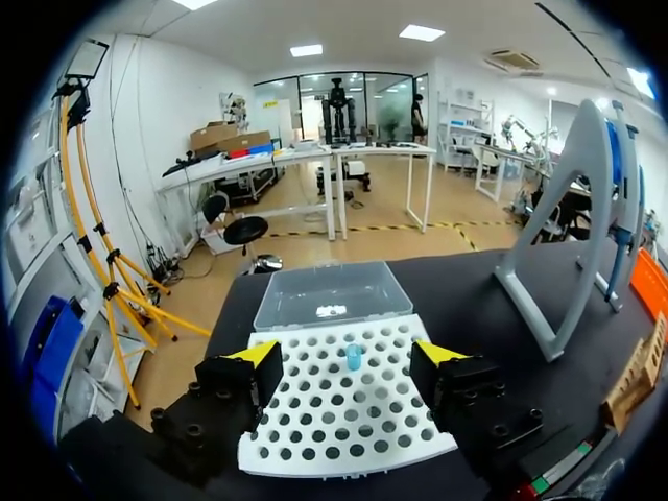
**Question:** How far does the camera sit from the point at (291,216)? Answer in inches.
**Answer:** It's roughly 90.9 inches from the lens.

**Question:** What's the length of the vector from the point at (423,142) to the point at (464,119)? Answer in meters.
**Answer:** 1.305 meters

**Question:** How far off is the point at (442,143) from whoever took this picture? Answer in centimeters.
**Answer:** 371.8 centimeters.

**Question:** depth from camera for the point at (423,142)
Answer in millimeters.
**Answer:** Looks like 4504 millimeters.

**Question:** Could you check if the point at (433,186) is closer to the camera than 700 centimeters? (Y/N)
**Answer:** Y

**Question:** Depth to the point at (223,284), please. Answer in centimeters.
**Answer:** The camera is 145.9 centimeters from the point at (223,284).

